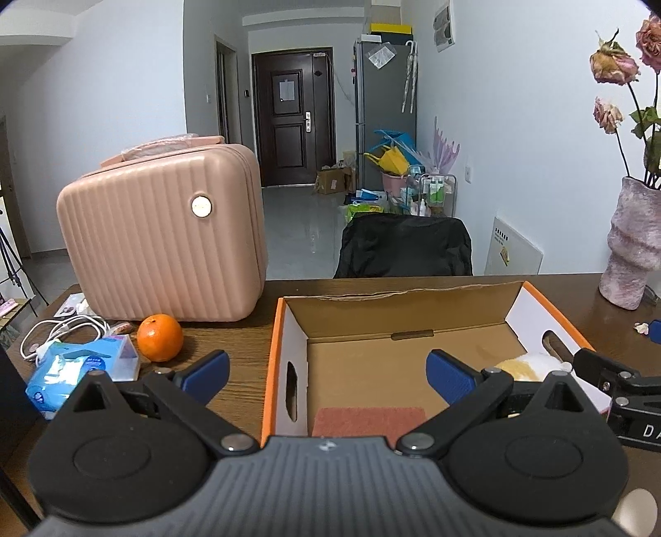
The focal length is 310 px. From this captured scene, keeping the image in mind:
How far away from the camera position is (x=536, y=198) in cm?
98.6

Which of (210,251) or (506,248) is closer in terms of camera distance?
(210,251)

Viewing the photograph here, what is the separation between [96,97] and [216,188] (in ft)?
9.803

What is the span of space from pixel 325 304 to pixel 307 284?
160 millimetres

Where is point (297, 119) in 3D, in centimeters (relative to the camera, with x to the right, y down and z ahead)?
(-46.2, -228.9, 407.2)

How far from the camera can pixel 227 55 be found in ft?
9.614

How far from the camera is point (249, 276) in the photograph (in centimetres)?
38.6

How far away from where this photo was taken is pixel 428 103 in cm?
214.4

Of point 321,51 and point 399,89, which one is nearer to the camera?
point 399,89

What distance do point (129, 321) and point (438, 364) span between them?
0.459 m

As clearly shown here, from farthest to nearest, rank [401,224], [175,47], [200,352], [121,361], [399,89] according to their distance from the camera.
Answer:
1. [399,89]
2. [175,47]
3. [401,224]
4. [200,352]
5. [121,361]

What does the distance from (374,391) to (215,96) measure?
334.5 centimetres

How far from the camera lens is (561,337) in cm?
28.2

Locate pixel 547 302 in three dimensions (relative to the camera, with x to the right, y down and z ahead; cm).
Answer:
(27.1, 3.2, 31.3)

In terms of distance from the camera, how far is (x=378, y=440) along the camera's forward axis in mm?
60

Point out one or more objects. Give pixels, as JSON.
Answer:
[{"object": "bench", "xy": [231, 351]}]

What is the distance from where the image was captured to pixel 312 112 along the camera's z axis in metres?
4.034

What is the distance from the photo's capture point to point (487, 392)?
0.079 meters
